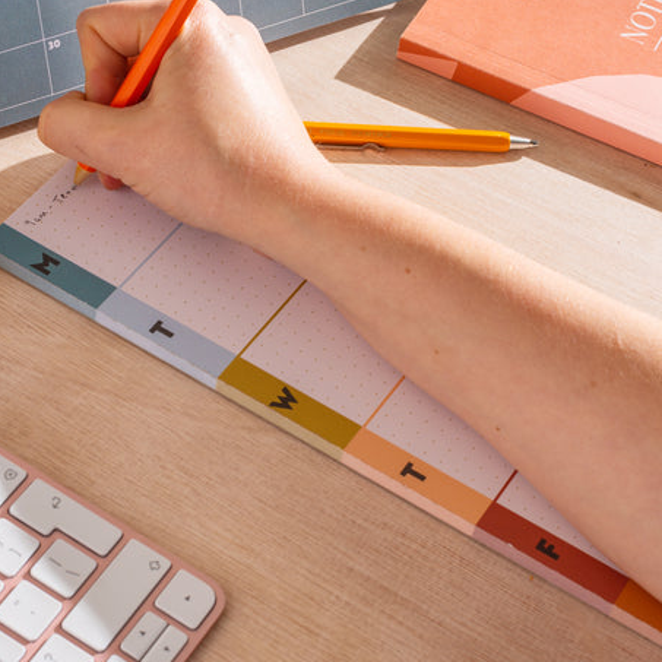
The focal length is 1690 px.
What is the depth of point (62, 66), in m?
0.663
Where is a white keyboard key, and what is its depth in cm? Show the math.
Pixel: (116, 595)
Edge pixels: (78, 639), (154, 551)
Size in pixels = sqrt((154 - 78)**2 + (639 - 551)**2) = 116 px
True size ~ 3.7 cm
Depth = focal length * true size / size in pixels = 1690 * 3.7 / 116 = 53.9 cm
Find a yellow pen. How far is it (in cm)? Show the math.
Pixel: (415, 138)
Edge pixels: (307, 129), (535, 143)
Size in pixels = sqrt((535 - 307)**2 + (143 - 129)**2) = 228 px
True size ~ 8.9 cm
Depth = focal length * true size / size in pixels = 1690 * 8.9 / 228 = 66.0 cm
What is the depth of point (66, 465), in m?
0.566
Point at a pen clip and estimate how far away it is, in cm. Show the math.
Pixel: (351, 146)
Edge pixels: (317, 145), (385, 148)
Size in pixels = sqrt((385 - 317)**2 + (148 - 145)**2) = 68 px
True size ~ 2.6 cm
Depth = focal length * true size / size in pixels = 1690 * 2.6 / 68 = 64.6 cm
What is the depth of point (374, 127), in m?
0.656
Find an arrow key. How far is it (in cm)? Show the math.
Pixel: (187, 599)
Edge pixels: (164, 589), (211, 610)
Size in pixels = sqrt((211 - 164)**2 + (610 - 589)**2) = 51 px
True size ~ 1.6 cm
Depth = focal length * true size / size in pixels = 1690 * 1.6 / 51 = 53.0 cm
